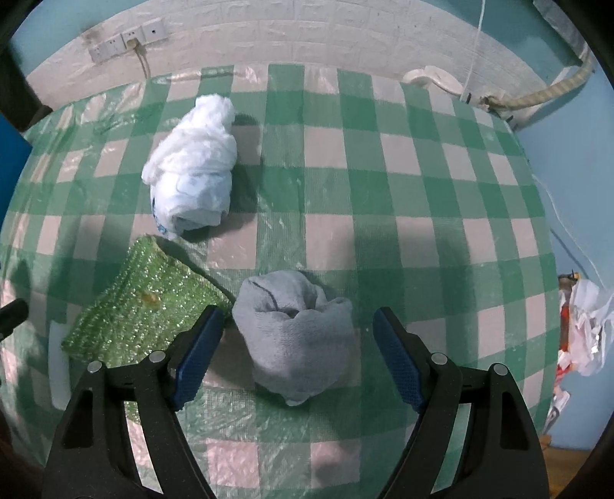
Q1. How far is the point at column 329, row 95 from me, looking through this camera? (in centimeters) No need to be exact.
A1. 16 cm.

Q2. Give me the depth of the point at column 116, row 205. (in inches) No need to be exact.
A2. Close to 5 in.

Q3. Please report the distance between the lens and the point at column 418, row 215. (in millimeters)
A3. I'd estimate 147 mm.

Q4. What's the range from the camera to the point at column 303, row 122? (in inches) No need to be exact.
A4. It's 6 in away.

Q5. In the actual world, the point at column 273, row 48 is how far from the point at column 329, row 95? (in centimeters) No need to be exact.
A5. Approximately 59 cm.

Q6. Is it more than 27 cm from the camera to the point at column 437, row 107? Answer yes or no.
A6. No.

